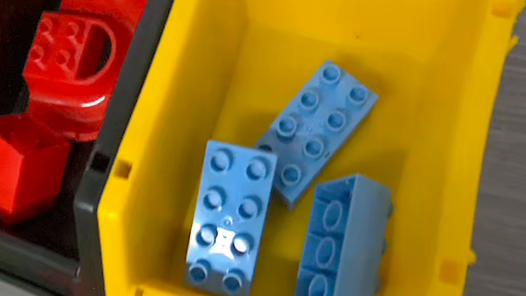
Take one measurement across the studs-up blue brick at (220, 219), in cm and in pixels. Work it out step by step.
True size ≈ 3.1 cm
Opposite edges: (194, 214), (263, 227)
Size in the image = sqrt((263 - 194)^2 + (227 - 214)^2) = 70 px
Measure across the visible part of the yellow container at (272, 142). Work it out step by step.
True size ≈ 11.9 cm
Opposite edges: (132, 115), (478, 182)
Size in the image = sqrt((478 - 132)^2 + (182 - 115)^2) = 352 px
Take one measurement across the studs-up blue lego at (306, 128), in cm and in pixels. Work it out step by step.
True size ≈ 3.1 cm
Opposite edges: (284, 110), (335, 152)
Size in the image = sqrt((335 - 284)^2 + (152 - 110)^2) = 66 px
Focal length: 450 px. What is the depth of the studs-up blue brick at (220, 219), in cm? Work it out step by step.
Distance from the camera = focal length * true size / size in the image = 450 * 3.1 / 70 = 19.9 cm
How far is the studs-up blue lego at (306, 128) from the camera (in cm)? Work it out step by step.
Distance from the camera = focal length * true size / size in the image = 450 * 3.1 / 66 = 21.1 cm
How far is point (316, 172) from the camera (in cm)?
20.7
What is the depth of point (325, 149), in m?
0.209
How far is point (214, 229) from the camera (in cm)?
19.6
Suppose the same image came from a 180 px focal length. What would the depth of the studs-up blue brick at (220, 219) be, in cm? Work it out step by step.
Distance from the camera = focal length * true size / size in the image = 180 * 3.1 / 70 = 8.0 cm
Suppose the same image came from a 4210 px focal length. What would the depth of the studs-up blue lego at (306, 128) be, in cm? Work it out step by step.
Distance from the camera = focal length * true size / size in the image = 4210 * 3.1 / 66 = 197.7 cm
